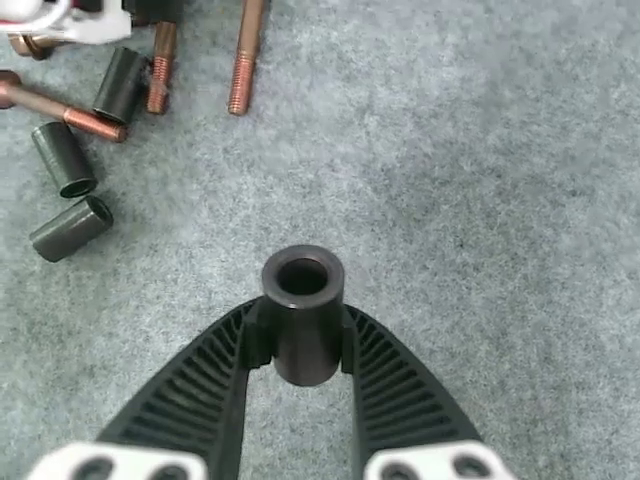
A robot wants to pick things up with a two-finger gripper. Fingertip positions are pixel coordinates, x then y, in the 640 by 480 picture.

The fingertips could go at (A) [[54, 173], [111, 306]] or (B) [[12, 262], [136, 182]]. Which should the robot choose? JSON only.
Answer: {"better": "B", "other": "blocked"}

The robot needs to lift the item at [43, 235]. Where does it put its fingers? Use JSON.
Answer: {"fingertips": [[18, 273], [148, 204]]}

